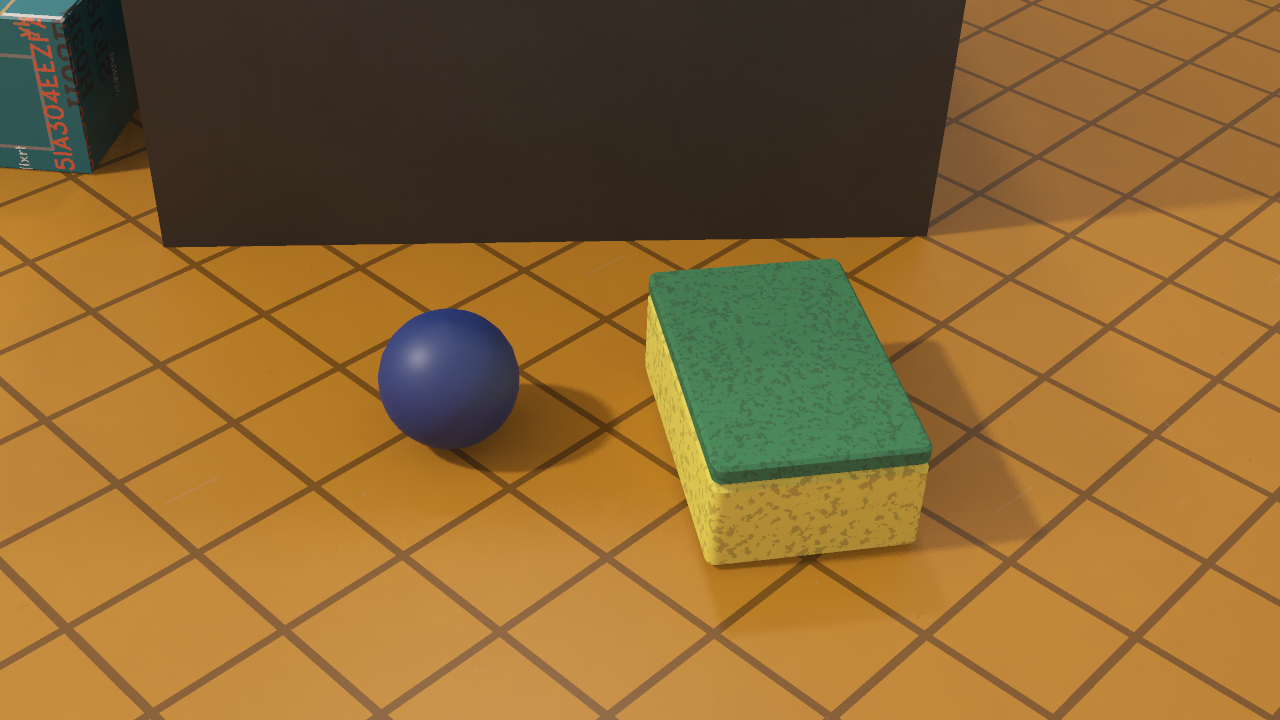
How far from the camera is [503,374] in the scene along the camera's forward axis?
0.448 meters

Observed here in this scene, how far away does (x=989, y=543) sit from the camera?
0.442 meters

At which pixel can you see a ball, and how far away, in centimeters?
(448, 378), 44.0 centimeters

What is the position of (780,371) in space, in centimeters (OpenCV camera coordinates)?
(3.8, 0.3, 44.2)

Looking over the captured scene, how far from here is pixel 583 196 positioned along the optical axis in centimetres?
54.4

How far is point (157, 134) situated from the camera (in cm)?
51.8

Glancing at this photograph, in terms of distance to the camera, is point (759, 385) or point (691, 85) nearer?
point (759, 385)

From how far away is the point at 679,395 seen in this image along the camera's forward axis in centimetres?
44.6

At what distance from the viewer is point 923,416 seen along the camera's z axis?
0.485 metres

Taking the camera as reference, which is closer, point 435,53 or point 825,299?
point 825,299

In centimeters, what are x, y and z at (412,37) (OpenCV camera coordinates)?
(-7.1, -10.0, 50.4)

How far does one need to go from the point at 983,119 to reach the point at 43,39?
13.62 inches

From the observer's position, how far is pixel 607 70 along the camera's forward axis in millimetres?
516

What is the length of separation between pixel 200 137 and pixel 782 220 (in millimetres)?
194

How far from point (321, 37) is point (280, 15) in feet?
0.046

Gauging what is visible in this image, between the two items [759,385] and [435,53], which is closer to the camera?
[759,385]

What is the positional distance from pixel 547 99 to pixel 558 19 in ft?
0.092

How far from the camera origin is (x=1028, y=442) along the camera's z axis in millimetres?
477
